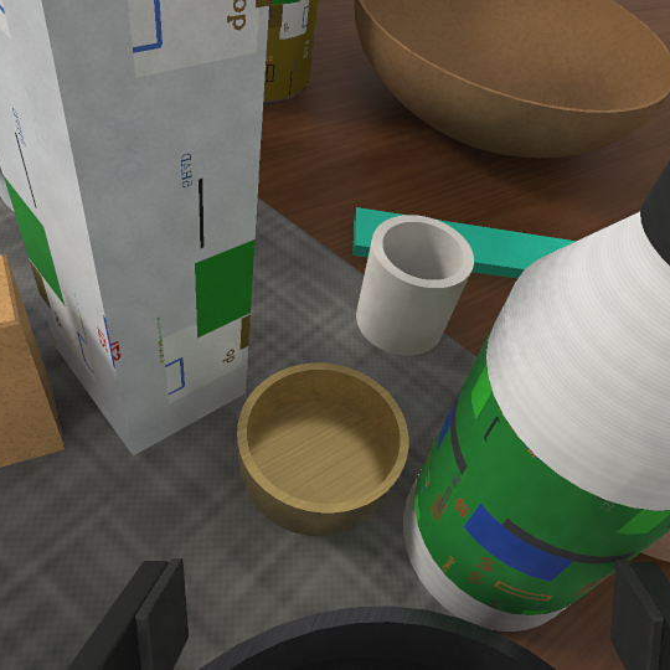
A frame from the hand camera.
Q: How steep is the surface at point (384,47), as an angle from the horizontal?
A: 83°
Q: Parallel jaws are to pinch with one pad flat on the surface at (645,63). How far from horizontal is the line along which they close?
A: 14°
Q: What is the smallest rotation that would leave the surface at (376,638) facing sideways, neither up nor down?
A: 2°
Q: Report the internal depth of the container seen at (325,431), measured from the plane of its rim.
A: 1.5 cm
